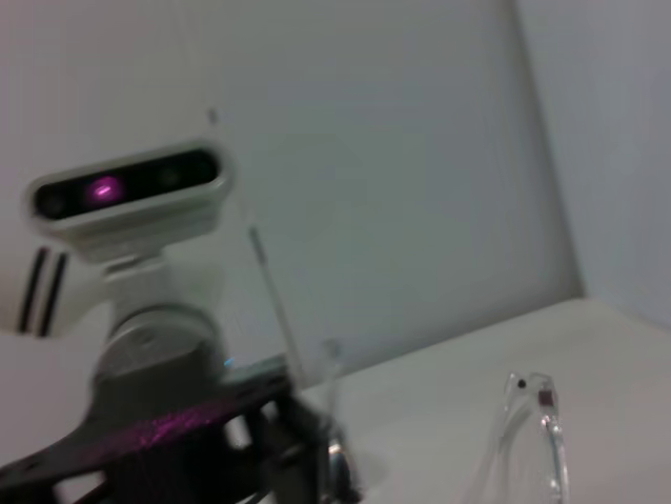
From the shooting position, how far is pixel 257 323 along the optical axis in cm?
72.5

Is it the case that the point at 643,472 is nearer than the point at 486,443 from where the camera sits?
Yes

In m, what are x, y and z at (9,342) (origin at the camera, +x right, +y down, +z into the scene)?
(-0.345, 0.096, 0.686)

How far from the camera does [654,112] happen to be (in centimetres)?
56.3

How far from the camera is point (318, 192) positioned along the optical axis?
702 mm

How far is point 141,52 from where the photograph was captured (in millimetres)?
641

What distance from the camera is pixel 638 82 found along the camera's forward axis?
0.569m

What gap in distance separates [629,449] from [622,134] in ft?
0.972

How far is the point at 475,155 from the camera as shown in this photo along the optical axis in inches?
28.47

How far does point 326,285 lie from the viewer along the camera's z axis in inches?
28.69

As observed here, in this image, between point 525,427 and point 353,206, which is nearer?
point 525,427

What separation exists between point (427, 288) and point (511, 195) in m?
0.146

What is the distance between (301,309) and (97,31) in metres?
0.356

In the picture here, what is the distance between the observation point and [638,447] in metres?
0.491

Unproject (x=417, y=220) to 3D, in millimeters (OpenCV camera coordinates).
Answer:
(94, -36, 730)

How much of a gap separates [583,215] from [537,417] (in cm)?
27.4

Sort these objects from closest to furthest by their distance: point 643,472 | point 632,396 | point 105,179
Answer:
point 105,179 < point 643,472 < point 632,396

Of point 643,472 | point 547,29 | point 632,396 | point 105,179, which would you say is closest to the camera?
point 105,179

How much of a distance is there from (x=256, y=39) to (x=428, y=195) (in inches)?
9.88

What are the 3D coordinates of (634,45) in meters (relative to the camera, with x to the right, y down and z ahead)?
(0.261, -0.180, 0.558)

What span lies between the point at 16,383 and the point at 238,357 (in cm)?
23.6

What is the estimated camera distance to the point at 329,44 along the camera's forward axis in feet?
2.194
